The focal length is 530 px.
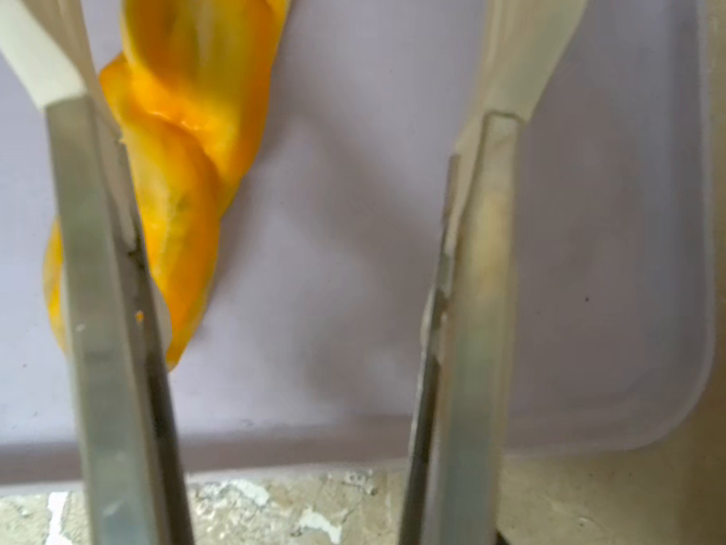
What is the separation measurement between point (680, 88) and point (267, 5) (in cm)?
14.9

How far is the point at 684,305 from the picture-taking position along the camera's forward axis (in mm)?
204

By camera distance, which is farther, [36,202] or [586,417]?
[586,417]

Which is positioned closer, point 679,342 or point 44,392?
point 44,392

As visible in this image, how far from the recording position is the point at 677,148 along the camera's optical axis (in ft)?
0.661

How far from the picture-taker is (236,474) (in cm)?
15.6

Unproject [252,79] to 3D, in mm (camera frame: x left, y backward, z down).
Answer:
(30, -139, -49)

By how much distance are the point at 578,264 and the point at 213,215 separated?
0.421 feet

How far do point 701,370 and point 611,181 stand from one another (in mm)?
66

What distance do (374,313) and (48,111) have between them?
121mm

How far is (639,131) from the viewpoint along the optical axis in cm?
20.1

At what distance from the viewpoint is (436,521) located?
0.224 ft

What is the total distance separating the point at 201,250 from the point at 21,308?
0.061 meters

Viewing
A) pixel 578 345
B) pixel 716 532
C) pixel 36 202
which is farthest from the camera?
pixel 716 532

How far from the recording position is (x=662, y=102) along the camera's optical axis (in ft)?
0.662

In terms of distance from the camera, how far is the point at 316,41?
0.167m

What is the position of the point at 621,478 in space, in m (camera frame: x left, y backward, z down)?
(-0.090, -0.207, 0.067)

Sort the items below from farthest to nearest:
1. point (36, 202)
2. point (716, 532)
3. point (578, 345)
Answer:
point (716, 532)
point (578, 345)
point (36, 202)

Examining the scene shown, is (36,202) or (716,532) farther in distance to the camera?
(716,532)

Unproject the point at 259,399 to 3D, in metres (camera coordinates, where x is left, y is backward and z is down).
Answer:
(0.034, -0.168, 0.037)

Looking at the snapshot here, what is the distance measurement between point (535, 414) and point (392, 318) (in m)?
0.059

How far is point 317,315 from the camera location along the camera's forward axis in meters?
0.172

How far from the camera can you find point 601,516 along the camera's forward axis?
206mm
